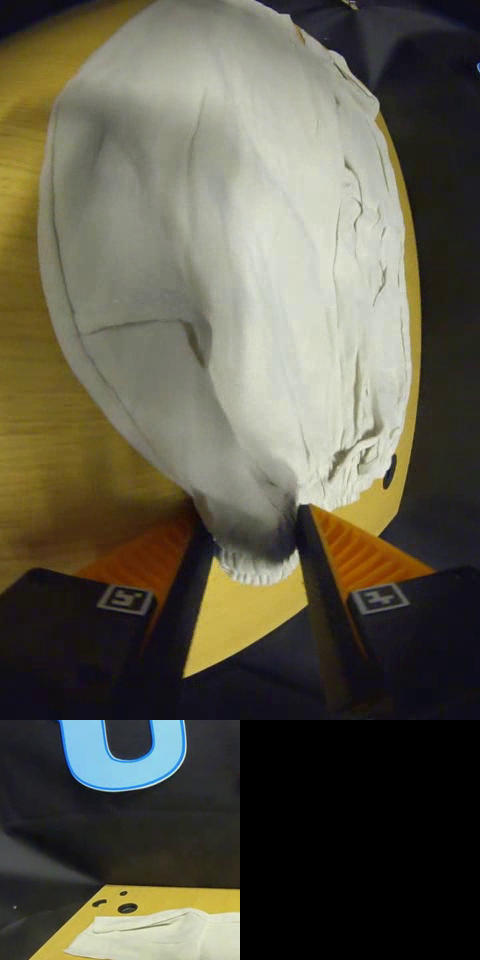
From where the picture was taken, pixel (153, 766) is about 22.2 inches away.
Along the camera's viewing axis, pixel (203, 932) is 20.0 inches out.
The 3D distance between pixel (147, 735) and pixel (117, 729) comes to 2.8 inches.
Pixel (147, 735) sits 21.4 inches from the camera.
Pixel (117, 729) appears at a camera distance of 22.1 inches.
